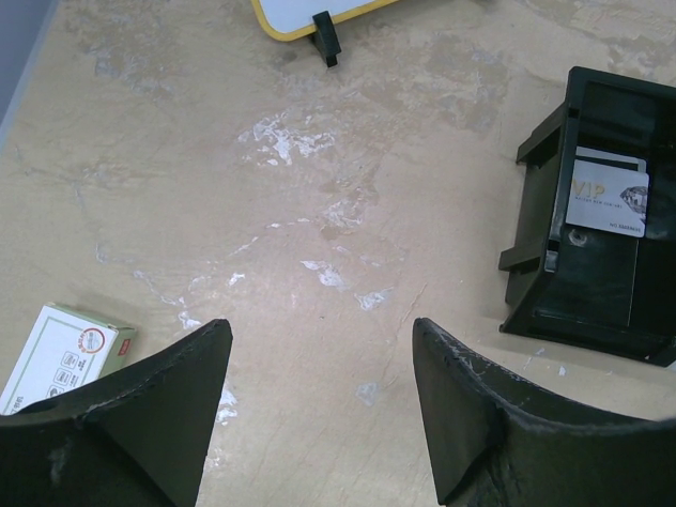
How much distance separates the camera from the point at (491, 331)? Give it in cm. Tell me briefly.
=> Estimated at 32.0 cm.
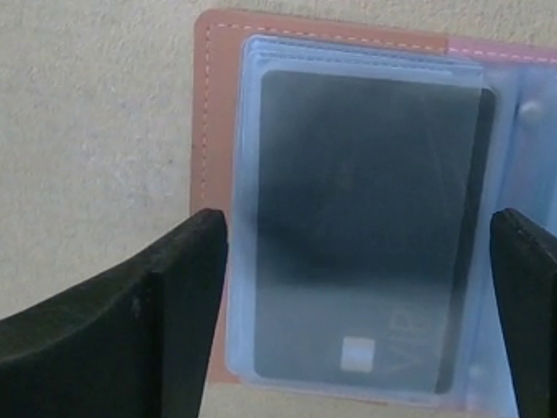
How much distance separates the camera from the point at (305, 399)? Give it in cm. Tell me briefly.
=> Estimated at 19.5 cm.
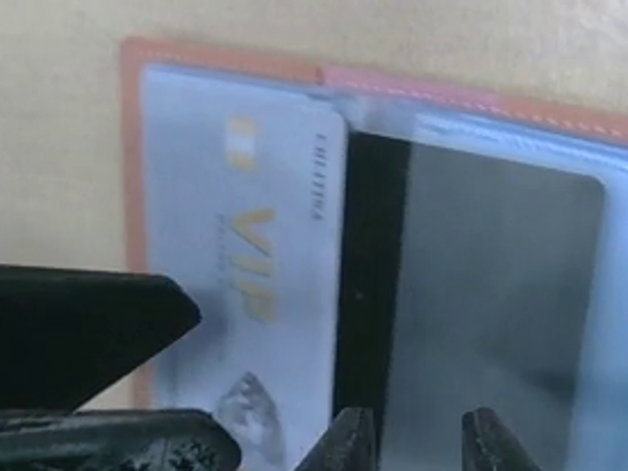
How much distance separates the camera from the point at (69, 419)? Give it in cm. Tell me briefly.
=> Estimated at 14.4 cm.
